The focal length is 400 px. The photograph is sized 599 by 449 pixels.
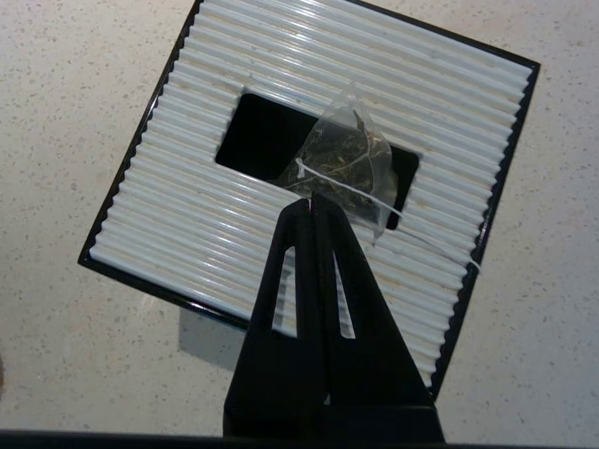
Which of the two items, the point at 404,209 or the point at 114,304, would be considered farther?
the point at 114,304

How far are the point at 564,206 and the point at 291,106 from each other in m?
0.259

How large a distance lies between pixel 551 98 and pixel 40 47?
1.299ft

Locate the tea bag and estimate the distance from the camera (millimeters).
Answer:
(342,167), 141 millimeters

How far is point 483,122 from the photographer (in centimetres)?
14.4

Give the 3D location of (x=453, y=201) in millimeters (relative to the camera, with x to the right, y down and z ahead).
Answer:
(53, -8, 142)

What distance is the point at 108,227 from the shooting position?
0.132 m

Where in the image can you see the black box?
(227, 205)

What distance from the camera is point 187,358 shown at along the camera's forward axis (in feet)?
0.883

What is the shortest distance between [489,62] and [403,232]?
0.070 metres

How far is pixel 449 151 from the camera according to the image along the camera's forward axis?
0.142 metres

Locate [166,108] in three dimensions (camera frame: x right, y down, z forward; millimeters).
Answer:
(-47, -42, 140)

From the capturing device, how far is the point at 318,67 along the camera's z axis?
144 millimetres

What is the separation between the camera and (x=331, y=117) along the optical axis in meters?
0.142

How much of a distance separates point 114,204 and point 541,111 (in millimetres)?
320

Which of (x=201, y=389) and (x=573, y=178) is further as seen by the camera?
(x=573, y=178)

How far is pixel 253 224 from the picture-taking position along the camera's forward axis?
0.444 ft

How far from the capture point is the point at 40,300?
269mm

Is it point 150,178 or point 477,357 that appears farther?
point 477,357
